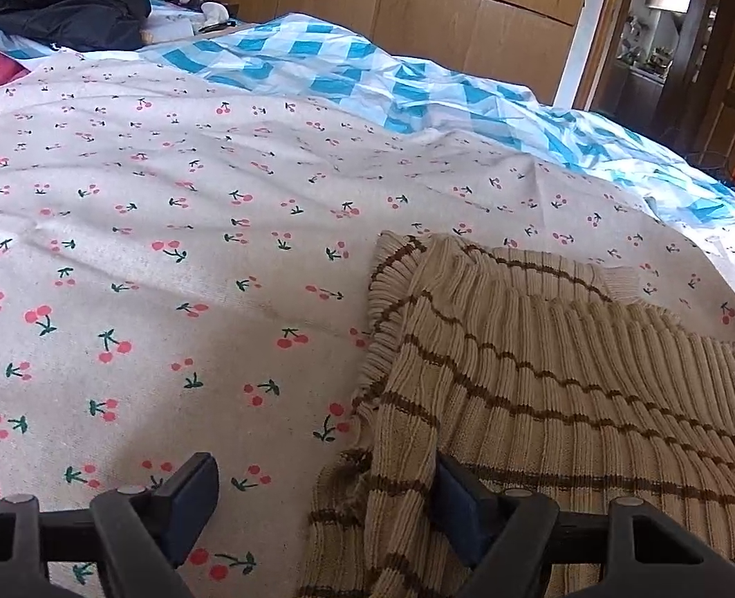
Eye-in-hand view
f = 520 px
- 3D dist pixel column 211, row 28 to pixel column 532, row 87 (cm): 161.3
- more distant of pixel column 211, row 28 / pixel column 439, row 436: pixel column 211, row 28
- farther from lens, pixel column 292, row 68 or pixel column 532, row 87: pixel column 532, row 87
